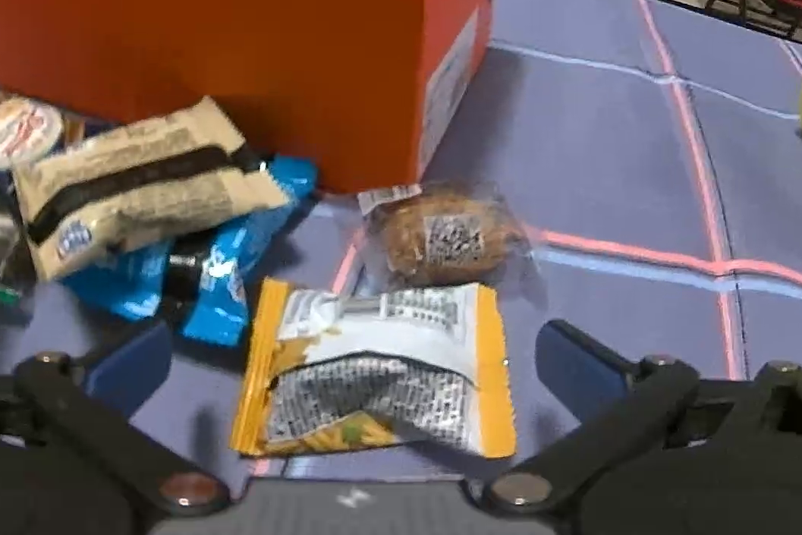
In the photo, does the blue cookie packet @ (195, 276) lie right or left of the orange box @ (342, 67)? left
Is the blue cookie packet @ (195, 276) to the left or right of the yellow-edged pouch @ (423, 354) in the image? left
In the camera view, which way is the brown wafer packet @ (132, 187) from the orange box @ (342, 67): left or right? left
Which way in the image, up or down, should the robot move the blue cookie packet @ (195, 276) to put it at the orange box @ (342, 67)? up
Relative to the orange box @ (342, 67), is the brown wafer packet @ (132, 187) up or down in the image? down
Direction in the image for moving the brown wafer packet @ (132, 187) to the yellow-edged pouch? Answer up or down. down
